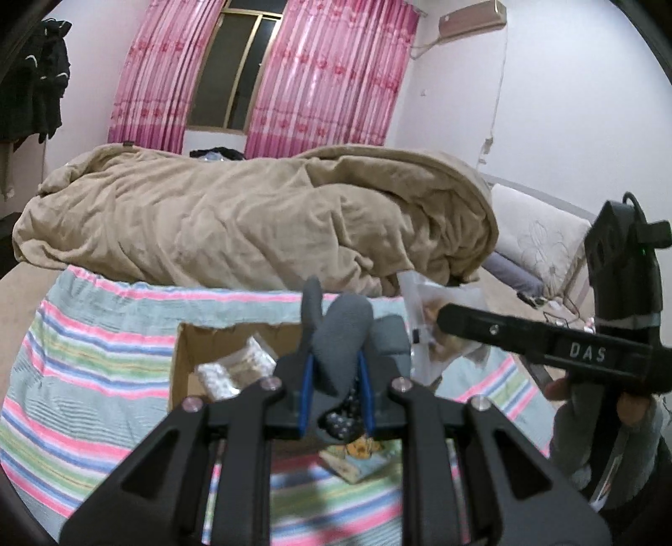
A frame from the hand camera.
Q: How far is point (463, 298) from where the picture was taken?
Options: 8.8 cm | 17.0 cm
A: 17.0 cm
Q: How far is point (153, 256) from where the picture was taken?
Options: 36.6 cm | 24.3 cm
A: 36.6 cm
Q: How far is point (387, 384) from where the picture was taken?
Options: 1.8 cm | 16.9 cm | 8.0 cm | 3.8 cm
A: 8.0 cm
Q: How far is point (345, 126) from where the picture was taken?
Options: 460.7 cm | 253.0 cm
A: 253.0 cm
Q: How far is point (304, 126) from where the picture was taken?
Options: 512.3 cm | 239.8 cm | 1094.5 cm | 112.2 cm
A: 239.8 cm
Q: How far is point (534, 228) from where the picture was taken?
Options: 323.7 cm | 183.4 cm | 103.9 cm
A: 103.9 cm
